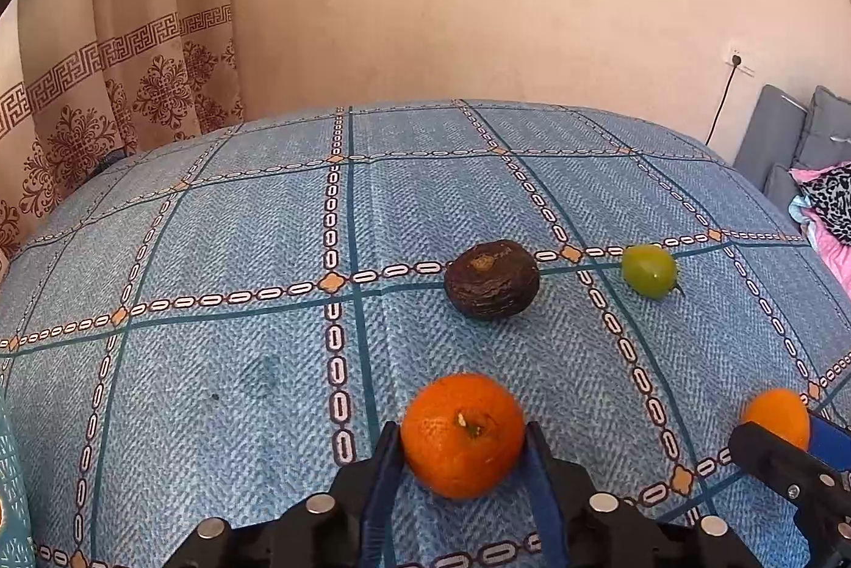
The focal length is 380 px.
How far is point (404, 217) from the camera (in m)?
0.198
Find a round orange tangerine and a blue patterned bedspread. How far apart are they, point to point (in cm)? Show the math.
Round orange tangerine: at (463, 435), depth ~ 10.1 cm
Blue patterned bedspread: at (232, 379), depth ~ 13.3 cm
Offset across the image ~ 9.4 cm
Depth offset = 13.3 - 10.1 = 3.2 cm
Total distance = sqrt(offset across the image**2 + depth offset**2) = sqrt(9.4**2 + 3.2**2) = 9.9 cm
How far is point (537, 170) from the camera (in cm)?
24.9
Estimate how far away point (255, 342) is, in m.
0.144
